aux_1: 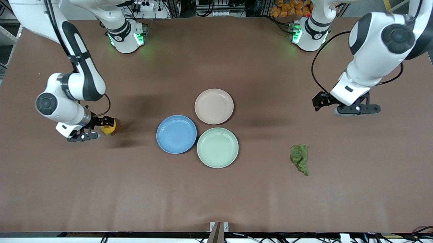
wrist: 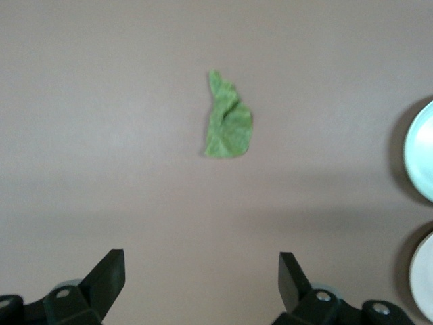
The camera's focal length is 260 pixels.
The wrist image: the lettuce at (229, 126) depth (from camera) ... 45.1 cm
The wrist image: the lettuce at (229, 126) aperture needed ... 7.1 cm
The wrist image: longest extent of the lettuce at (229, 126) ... 12.8 cm
